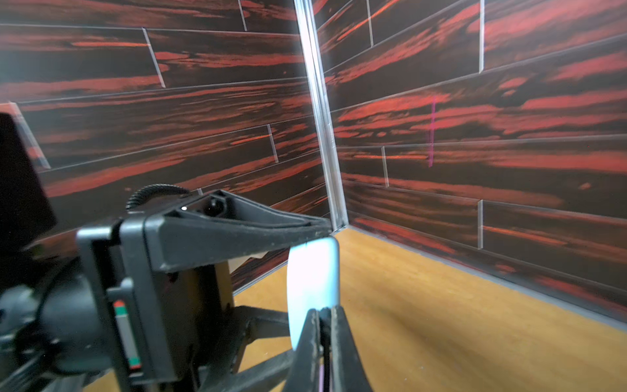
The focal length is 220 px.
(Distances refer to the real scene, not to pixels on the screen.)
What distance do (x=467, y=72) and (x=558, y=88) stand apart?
12.6 cm

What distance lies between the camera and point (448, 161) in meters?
0.455

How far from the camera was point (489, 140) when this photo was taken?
1.271 ft

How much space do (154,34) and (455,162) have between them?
2.246ft

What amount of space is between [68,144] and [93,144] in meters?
0.033

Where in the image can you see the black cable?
(326, 341)

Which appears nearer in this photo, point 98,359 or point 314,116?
point 98,359

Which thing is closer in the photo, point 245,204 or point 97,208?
point 245,204

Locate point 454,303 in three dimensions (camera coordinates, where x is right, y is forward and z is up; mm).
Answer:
(272, 420, -193)

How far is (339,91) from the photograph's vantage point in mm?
644

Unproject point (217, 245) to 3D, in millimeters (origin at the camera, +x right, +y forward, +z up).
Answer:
(-39, 90, -19)

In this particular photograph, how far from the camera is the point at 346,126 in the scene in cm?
66.7

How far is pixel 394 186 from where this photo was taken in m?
0.589

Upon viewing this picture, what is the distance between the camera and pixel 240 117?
1.986 ft

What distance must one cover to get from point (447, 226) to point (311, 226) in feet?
1.650

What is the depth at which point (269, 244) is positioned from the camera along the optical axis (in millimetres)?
97

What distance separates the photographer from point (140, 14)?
460 mm

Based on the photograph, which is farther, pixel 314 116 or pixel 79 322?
pixel 314 116
